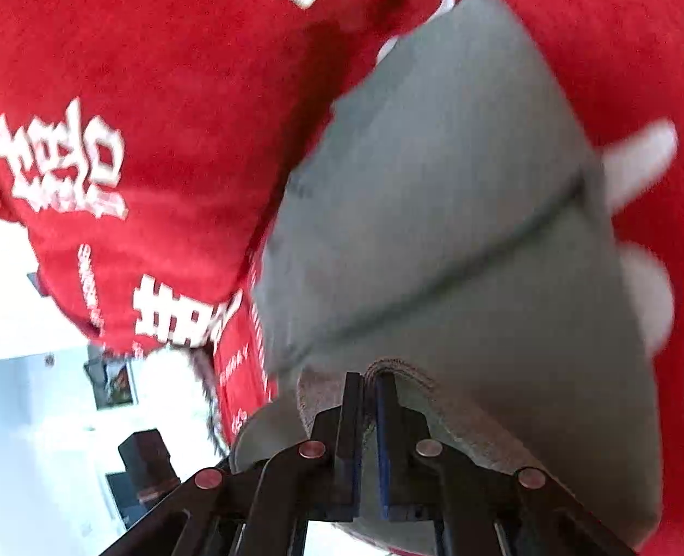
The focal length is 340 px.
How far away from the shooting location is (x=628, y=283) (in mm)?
107

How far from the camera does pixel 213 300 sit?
705 millimetres

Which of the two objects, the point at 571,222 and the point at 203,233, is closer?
the point at 571,222

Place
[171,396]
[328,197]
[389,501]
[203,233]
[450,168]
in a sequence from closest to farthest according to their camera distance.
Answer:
[389,501] < [450,168] < [328,197] < [203,233] < [171,396]

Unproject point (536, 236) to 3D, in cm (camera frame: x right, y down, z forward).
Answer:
(9.8, -2.2, 14.9)

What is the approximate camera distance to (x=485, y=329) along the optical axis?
0.587 ft

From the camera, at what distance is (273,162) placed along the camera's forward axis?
0.375 m

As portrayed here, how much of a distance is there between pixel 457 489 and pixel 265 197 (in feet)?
1.391

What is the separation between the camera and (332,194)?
329mm

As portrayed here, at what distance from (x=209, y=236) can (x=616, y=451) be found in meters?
0.520

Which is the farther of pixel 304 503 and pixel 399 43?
pixel 399 43

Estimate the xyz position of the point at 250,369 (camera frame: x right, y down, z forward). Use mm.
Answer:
(-201, 196, 693)

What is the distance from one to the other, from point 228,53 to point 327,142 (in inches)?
5.70

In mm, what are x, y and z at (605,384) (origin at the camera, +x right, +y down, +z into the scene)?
(121, 48, 114)

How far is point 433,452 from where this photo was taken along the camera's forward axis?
0.237 feet

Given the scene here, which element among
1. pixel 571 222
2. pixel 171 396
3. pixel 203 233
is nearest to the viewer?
pixel 571 222

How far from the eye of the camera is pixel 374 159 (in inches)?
10.73

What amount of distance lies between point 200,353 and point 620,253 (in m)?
1.080

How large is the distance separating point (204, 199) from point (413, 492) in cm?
42.6

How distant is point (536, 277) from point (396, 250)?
114 millimetres

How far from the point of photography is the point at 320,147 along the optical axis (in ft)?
1.164

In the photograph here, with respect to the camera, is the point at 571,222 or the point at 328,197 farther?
the point at 328,197

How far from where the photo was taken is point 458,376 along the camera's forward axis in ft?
0.627
